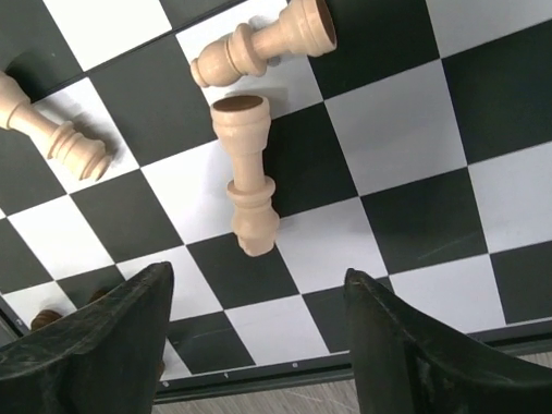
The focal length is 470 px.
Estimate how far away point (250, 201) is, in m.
0.154
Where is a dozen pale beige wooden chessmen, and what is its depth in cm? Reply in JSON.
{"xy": [2, 108], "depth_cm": 15.4}
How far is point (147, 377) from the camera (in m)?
0.119
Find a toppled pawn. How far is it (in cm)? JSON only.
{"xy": [233, 58], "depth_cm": 13.3}
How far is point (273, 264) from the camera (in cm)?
18.4
